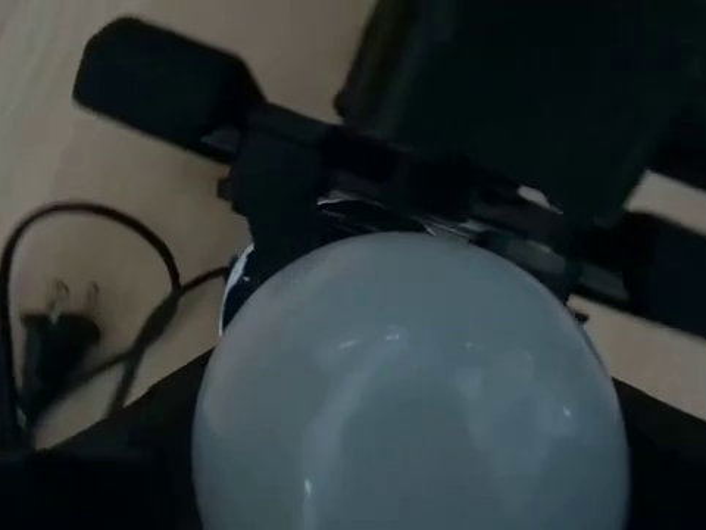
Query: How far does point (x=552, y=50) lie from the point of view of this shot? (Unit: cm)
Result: That's 7.5 cm.
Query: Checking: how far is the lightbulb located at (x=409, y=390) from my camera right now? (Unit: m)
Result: Approximately 0.061 m.
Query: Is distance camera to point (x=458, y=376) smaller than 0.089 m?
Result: yep
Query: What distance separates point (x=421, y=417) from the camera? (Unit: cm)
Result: It's roughly 6.1 cm from the lens.
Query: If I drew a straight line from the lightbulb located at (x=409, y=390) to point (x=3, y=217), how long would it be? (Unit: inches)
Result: That's roughly 7.8 in.
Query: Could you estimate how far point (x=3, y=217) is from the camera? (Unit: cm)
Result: 18.6 cm or so.
